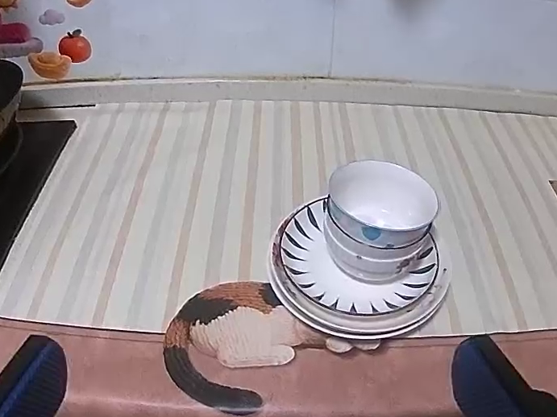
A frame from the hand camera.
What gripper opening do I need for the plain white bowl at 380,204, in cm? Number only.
11.6
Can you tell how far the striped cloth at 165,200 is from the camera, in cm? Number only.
66.9
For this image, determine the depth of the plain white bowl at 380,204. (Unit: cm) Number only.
54.6
